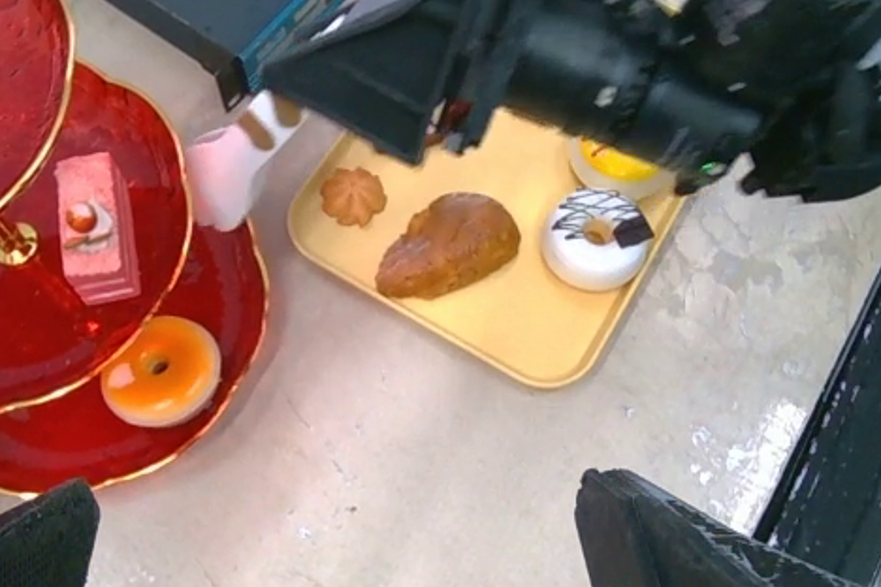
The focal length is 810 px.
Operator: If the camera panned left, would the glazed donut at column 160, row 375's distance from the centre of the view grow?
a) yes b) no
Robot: b
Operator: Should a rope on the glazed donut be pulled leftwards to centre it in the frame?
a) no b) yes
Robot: a
